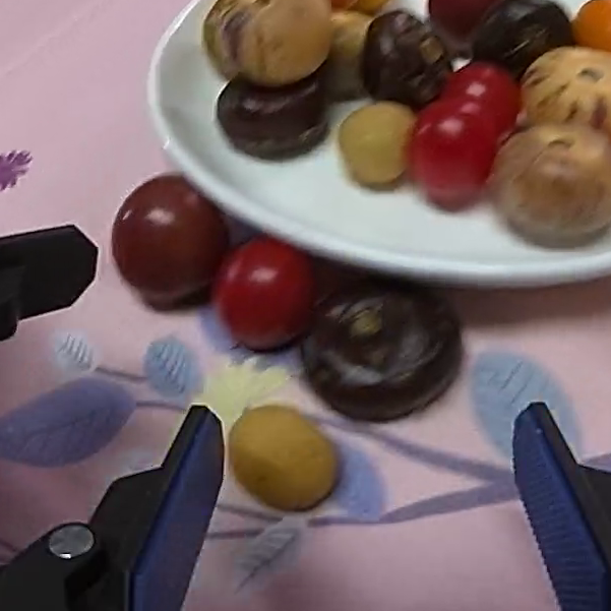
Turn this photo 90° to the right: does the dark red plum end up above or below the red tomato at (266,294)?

Above.

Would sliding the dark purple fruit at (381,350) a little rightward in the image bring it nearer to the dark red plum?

No.

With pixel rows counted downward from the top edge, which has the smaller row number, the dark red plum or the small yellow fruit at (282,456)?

The dark red plum.

